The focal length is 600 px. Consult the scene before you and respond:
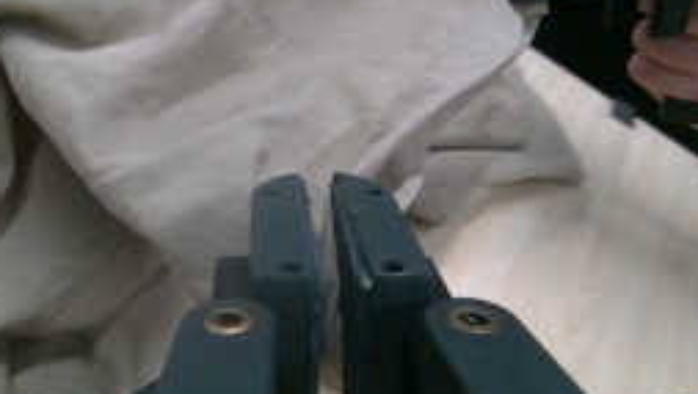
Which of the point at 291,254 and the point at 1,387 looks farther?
the point at 1,387

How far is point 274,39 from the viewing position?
17.7 centimetres

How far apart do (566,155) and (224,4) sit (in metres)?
0.31

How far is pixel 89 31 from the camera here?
0.452ft

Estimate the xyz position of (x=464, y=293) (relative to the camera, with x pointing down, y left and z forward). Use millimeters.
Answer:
(43, -51, 280)

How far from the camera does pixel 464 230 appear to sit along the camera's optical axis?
31.5cm

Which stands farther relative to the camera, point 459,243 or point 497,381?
point 459,243

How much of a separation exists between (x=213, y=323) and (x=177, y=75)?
98 millimetres

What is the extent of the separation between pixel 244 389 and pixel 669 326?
335mm

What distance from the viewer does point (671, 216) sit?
44.4cm

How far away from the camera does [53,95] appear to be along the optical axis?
0.387 feet

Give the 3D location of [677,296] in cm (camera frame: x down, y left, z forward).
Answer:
(5.6, -18.2, 36.7)

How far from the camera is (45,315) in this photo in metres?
0.15

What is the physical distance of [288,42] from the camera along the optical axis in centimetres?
18.0

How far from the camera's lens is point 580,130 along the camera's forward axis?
48.4 cm

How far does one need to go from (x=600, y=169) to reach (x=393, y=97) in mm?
312

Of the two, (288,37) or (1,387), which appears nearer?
(1,387)

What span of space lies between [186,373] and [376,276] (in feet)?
0.09

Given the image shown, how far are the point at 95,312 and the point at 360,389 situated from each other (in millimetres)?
107

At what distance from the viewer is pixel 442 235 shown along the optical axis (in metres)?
0.30

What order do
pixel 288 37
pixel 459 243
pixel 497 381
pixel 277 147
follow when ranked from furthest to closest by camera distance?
pixel 459 243, pixel 288 37, pixel 277 147, pixel 497 381

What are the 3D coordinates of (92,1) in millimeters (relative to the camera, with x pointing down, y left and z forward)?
(-48, 62, 137)

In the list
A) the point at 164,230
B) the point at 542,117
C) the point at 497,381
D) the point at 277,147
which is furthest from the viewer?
the point at 542,117
